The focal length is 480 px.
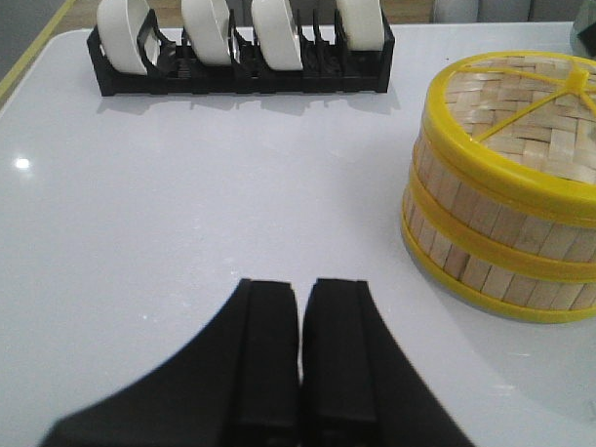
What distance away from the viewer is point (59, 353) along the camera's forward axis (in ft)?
1.272

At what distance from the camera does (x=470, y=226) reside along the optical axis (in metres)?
0.380

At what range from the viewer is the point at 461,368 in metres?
0.383

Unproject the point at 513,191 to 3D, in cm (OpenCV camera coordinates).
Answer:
(15.1, -2.2, 33.6)

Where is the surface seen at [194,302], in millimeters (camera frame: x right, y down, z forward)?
(-90, 68, 419)

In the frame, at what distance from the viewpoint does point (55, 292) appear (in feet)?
1.406

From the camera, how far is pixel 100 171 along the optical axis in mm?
547

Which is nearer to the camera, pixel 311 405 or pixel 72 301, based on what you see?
pixel 311 405

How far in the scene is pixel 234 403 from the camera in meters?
0.075

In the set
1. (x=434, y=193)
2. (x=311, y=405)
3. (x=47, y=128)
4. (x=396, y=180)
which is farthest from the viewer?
(x=47, y=128)

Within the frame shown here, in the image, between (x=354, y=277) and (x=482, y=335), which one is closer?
(x=482, y=335)

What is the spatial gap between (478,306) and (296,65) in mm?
402

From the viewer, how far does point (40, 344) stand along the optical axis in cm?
39.4

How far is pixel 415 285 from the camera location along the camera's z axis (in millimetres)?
439

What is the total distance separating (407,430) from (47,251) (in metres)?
0.467

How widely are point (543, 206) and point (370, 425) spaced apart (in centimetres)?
30.4

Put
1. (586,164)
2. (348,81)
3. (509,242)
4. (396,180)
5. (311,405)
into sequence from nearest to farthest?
(311,405), (586,164), (509,242), (396,180), (348,81)

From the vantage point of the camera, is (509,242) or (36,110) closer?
(509,242)

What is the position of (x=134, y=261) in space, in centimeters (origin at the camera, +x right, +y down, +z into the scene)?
(-15.3, 3.5, 45.2)

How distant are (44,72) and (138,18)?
17.8cm

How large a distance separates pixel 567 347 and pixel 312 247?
0.231 m

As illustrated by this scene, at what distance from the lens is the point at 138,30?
63.7cm

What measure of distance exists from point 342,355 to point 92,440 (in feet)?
0.139
